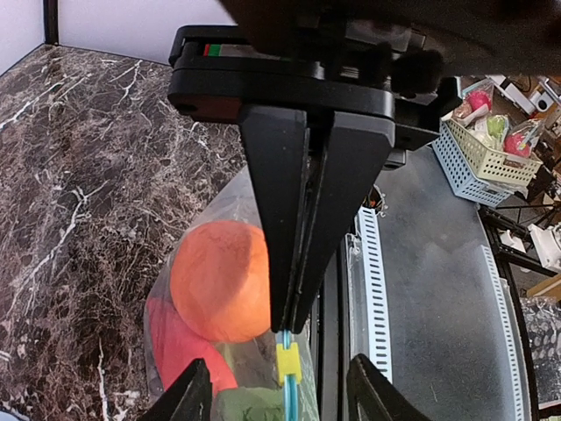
(1) Checking: how far is point (386,229) from my camera right now? Reply in plain English.
Solution: From where the picture was taken, point (386,229) is about 508 mm away.
(2) What's the distance to point (222,131) from the camera position? Reply in plain English.
Solution: From the viewpoint of this photo, point (222,131) is 518 mm away.
(3) Along the viewing direction, how far away is point (508,152)? Reply in plain English.
Solution: Point (508,152) has a depth from the camera of 546 mm.
(4) Give the depth of point (379,222) relative to the camera. Reply in plain English.
Solution: Along the camera's viewing axis, point (379,222) is 514 mm out.
(5) Need to know if point (237,109) is further from the camera than point (500,281). Yes or no?
Solution: no
